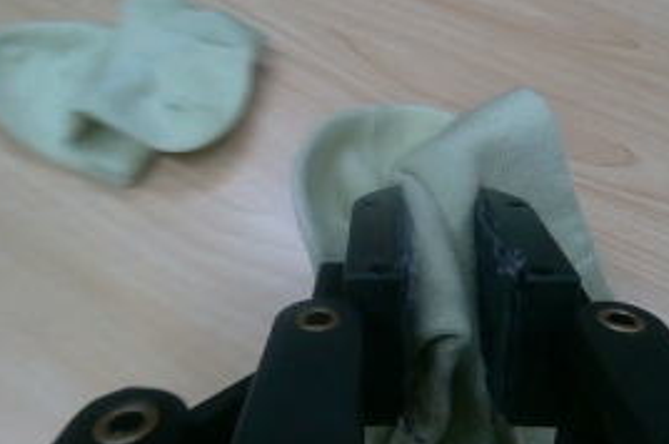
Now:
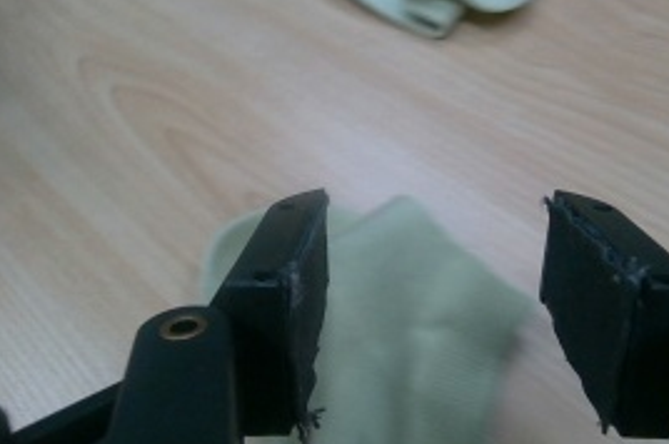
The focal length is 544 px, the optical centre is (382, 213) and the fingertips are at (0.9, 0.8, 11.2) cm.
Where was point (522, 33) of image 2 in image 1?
[234, 164]
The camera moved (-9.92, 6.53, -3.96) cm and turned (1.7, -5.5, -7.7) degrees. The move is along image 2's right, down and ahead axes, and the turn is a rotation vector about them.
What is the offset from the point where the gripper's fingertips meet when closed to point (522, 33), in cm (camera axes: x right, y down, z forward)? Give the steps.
In image 1: (234, 164)
Lens distortion: small
Without the rotation = (234, 164) rotated by (-1.7, 5.5, 7.7) degrees = (296, 166)
Parallax in x = 296 - 522 = -226 px
Pixels from centre = 296 - 382 = -86 px
Depth = (focal length * move right - pixels from centre * move ahead) / parallax = (544 * (-9.92) - (-86) * (-3.96)) / (-226) = (-5396.48 - 340.56) / (-226) = -5737.04 / (-226) = 25.4 cm
Right of the camera = (x - centre x) * depth / focal length = (522 - 382) * 25.4 / 544 = 6.5 cm
Down from the camera = (y - centre y) * depth / focal length = (33 - 213) * 25.4 / 544 = -8.4 cm
Offset = (right, down, depth) - fingertips = (6.5, -8.4, 25.4) - (0.9, 0.8, 11.2) = (5.6, -9.2, 14.2) cm
Between the fingers? no
